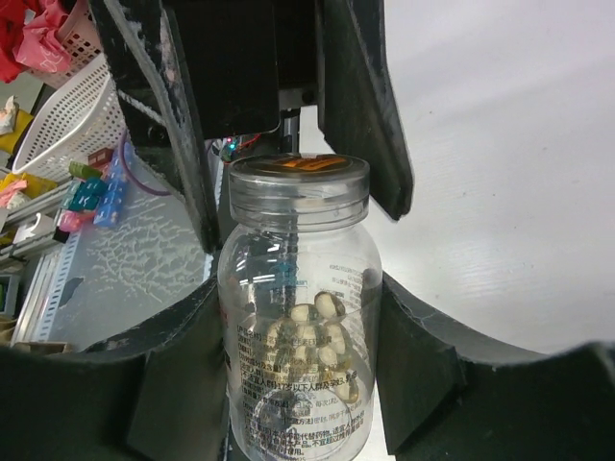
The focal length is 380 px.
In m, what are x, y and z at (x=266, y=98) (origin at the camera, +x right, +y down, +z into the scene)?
(-0.017, -0.054, 0.153)

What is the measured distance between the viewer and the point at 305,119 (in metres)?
0.529

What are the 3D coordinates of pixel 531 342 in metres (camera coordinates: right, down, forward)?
(0.175, 0.086, 0.290)

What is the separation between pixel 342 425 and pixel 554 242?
0.947 ft

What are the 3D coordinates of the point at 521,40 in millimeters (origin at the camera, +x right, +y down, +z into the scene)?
(233, -208, 404)

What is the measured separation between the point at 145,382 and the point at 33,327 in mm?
758

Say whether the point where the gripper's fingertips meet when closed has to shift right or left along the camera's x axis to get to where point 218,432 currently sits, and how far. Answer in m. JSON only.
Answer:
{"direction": "left", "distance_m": 0.025}

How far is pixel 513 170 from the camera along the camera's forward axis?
351 millimetres

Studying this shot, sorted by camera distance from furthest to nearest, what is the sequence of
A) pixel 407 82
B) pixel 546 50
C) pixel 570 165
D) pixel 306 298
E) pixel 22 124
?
pixel 22 124, pixel 407 82, pixel 546 50, pixel 570 165, pixel 306 298

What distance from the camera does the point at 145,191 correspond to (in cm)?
64.9

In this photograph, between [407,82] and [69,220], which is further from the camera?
[69,220]

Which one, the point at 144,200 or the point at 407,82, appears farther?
the point at 144,200

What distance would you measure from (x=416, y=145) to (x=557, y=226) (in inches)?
6.47

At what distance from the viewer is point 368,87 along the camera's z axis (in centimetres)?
10.3

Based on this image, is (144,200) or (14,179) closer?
(144,200)

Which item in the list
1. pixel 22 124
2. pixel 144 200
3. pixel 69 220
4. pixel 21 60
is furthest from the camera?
pixel 22 124

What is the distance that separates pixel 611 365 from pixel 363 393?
0.080 metres

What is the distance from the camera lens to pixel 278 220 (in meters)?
0.092

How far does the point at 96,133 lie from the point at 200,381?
0.746 meters

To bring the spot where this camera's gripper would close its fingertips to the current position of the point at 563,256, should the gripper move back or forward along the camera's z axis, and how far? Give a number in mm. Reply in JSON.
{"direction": "forward", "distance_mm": 153}

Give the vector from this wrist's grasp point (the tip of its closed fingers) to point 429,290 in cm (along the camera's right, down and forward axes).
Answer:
(11.4, 3.7, 19.5)

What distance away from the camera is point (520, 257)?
1.043 feet

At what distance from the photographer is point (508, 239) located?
1.078ft

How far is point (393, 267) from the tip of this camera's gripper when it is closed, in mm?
239

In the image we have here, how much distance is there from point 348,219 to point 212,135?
8.4cm

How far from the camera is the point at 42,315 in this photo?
2.142ft

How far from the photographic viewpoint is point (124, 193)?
2.221 ft
